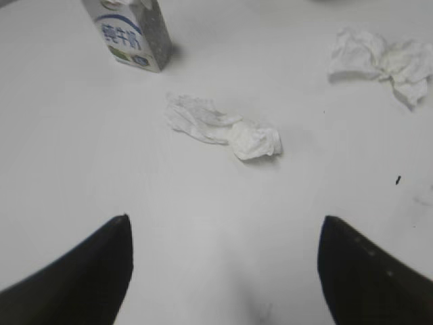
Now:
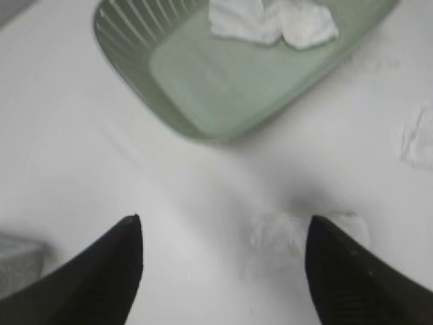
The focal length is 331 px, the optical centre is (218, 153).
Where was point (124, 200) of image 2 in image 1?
[249, 36]
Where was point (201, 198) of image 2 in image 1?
[309, 42]
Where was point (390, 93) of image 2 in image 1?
out of view
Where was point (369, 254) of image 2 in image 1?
on the gripper
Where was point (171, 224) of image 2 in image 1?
[282, 55]
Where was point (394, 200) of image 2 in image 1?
out of view
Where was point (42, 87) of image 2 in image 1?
out of view
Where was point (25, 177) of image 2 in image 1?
[181, 12]
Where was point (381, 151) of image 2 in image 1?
out of view
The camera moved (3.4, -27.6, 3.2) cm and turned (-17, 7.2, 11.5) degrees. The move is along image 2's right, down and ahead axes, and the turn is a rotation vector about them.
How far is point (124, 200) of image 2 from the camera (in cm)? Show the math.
Match in image 1: (249, 36)
Lens distortion: small
With the camera's turn undone = (249, 36) rotated by (17, -7.2, -11.5) degrees = (170, -91)
Disparity in y = -91 - 200 = -291 px
Pixels from centre = -91 - 153 = -244 px
Depth = (focal length * move down - pixels from centre * move ahead) / disparity = (331 * (-27.6) - (-244) * 3.2) / (-291) = (-9135.6 - (-780.8)) / (-291) = -8354.8 / (-291) = 28.7 cm
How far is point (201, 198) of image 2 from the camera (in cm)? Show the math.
Match in image 1: (309, 42)
Lens distortion: small
With the camera's turn undone = (309, 42) rotated by (17, -7.2, -11.5) degrees = (239, -94)
Disparity in y = -94 - 198 = -292 px
Pixels from centre = -94 - 153 = -247 px
Depth = (focal length * move down - pixels from centre * move ahead) / disparity = (331 * (-27.6) - (-247) * 3.2) / (-292) = (-9135.6 - (-790.4)) / (-292) = -8345.2 / (-292) = 28.6 cm
